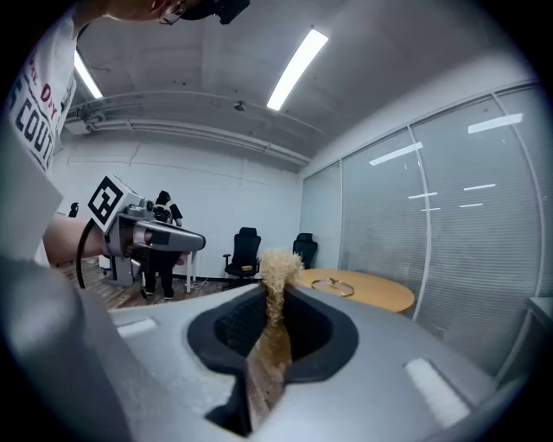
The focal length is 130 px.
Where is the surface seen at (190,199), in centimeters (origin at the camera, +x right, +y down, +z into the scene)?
(-164.7, -38.7, 219.0)

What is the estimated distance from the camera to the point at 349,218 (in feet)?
5.448

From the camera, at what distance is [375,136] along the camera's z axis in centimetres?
130.5

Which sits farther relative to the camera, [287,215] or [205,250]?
[287,215]

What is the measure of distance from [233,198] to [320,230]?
5.677 ft

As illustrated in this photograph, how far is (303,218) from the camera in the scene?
267.9 cm

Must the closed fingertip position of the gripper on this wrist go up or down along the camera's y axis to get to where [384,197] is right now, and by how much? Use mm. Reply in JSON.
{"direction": "up", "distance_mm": 312}

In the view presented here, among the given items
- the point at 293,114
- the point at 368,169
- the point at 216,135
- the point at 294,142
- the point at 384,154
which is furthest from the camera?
the point at 294,142

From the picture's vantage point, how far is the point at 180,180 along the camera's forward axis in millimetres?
2125

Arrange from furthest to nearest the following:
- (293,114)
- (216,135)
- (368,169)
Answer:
(293,114)
(216,135)
(368,169)

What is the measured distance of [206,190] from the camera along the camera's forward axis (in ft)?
7.583

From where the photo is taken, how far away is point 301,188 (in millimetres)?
2894

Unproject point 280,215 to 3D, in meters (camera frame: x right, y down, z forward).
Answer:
(0.057, -0.104, 2.779)

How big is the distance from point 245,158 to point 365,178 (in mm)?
2299

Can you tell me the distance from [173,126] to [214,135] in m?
0.857

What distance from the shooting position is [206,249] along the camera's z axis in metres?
2.250

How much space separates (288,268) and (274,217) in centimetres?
262.5

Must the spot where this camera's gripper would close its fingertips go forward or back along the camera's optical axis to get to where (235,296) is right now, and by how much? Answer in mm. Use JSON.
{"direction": "back", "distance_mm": 27}

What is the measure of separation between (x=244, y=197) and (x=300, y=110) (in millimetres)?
2170

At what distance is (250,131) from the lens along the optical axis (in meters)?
2.492

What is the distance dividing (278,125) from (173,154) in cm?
225.2

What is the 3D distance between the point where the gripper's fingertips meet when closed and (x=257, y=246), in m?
2.381

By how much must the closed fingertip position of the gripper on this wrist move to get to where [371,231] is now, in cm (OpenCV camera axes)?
(110.4, 8.1, 122.1)

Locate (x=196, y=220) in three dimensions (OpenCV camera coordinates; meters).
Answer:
(-1.515, 0.006, 2.215)

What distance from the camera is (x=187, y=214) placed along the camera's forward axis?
2152mm

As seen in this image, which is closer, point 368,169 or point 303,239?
point 368,169

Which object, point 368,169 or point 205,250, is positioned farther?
point 205,250
